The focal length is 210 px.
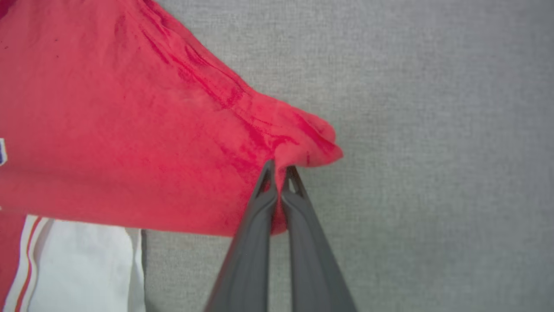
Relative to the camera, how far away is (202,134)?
147 millimetres

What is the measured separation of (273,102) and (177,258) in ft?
0.416

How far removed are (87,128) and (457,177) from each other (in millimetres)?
268

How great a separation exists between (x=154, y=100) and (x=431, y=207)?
20.5 centimetres

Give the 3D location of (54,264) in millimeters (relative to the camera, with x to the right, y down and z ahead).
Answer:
(-167, 84, 148)

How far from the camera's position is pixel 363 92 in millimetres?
145

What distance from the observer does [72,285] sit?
0.146m

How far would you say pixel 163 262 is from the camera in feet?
0.477

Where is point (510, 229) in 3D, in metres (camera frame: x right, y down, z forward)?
(0.158, 0.051, 0.133)

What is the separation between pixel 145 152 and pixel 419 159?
0.623 feet

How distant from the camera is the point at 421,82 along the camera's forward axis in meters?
0.145

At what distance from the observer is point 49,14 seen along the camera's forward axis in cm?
16.4

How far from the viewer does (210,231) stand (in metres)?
0.144

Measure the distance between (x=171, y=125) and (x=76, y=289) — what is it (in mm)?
140

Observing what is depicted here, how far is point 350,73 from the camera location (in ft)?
0.482

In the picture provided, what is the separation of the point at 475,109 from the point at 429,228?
8.8 cm

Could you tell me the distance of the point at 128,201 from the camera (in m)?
0.151

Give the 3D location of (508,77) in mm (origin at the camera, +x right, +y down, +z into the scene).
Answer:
(167, -55, 143)
